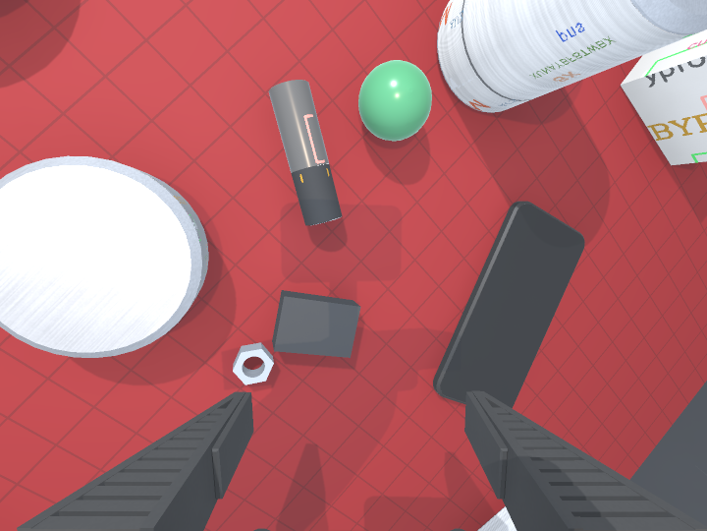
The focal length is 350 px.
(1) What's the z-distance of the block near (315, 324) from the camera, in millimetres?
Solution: 193 mm
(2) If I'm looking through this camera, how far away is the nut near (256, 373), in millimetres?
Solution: 198 mm
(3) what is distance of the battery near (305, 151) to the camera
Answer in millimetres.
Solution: 174 mm
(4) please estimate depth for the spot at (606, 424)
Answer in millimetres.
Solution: 298 mm
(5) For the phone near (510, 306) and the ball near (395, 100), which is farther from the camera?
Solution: The phone
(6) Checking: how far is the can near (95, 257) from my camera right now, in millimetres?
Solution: 142 mm
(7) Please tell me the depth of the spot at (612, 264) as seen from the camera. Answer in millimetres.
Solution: 273 mm
